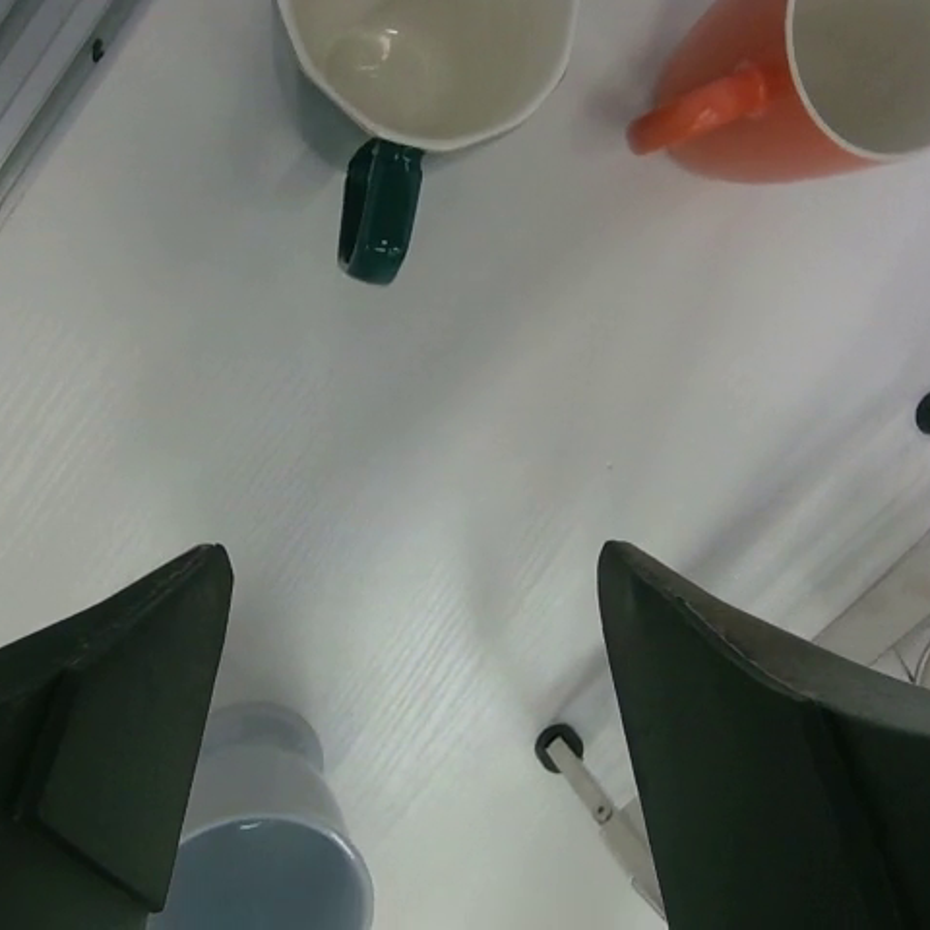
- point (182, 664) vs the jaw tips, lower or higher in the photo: lower
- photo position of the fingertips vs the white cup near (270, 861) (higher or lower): higher
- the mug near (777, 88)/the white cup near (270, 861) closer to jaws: white cup
